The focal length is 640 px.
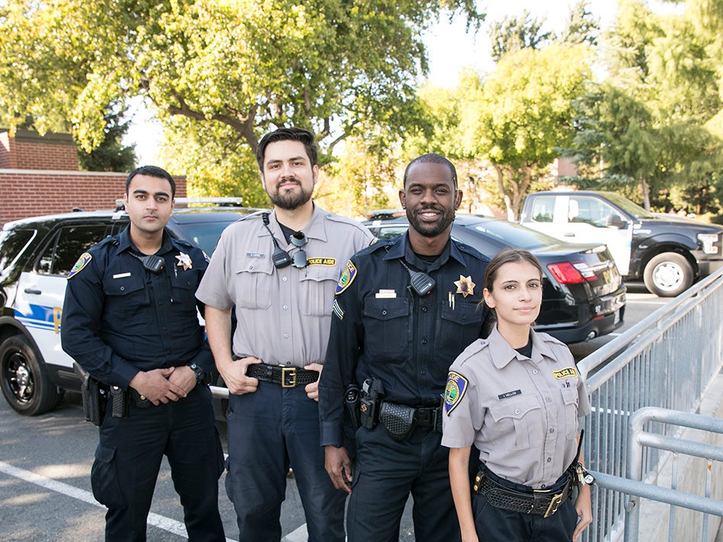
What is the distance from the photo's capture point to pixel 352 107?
1604cm

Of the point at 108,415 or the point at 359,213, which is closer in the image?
the point at 108,415

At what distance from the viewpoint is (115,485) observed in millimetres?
2911

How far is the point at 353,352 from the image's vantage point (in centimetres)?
242

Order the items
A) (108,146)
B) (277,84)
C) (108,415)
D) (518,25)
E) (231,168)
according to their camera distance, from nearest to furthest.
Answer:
(108,415)
(277,84)
(231,168)
(108,146)
(518,25)

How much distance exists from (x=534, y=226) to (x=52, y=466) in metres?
8.99

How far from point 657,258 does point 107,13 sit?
11.9m

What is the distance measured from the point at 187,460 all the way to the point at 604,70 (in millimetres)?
32952

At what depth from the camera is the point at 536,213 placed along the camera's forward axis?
38.8ft

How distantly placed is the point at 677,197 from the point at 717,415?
123 ft

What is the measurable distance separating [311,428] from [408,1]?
14.6 metres

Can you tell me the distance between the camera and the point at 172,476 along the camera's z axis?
3149mm

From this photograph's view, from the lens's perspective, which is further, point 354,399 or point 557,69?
point 557,69

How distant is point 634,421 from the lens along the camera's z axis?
2.29m

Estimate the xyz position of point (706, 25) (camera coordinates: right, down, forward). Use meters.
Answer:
(10.63, -7.56, 19.65)

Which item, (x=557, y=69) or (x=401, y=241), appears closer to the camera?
(x=401, y=241)

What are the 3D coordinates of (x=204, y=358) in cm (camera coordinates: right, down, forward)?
(-77, 43, 318)

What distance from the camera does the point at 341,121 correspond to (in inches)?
662

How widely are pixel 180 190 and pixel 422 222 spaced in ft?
54.6

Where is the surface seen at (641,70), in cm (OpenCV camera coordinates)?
(1179, -843, 2688)

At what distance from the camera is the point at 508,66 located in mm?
31119

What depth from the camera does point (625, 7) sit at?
21091 mm

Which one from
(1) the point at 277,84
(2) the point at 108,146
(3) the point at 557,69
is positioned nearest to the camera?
(1) the point at 277,84
